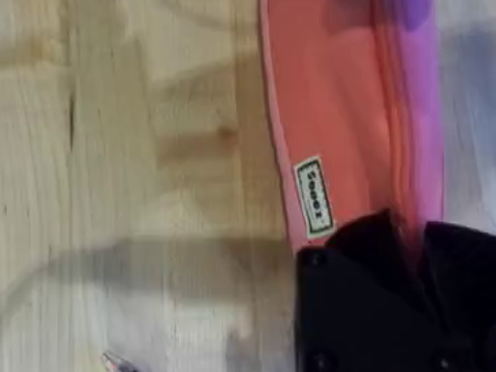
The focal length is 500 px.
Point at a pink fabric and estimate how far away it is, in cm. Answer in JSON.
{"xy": [350, 38], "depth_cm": 21.3}
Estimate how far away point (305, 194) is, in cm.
23.2
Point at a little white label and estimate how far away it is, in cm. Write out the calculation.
Position in the image: (310, 174)
Edges: (305, 160), (322, 235)
Size in pixels = √((322 - 305)² + (235 - 160)²) = 77 px
True size ≈ 3.5 cm
Depth = focal length · true size / size in pixels = 500 · 3.5 / 77 = 22.7 cm
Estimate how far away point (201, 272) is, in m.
0.264
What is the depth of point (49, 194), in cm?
26.5
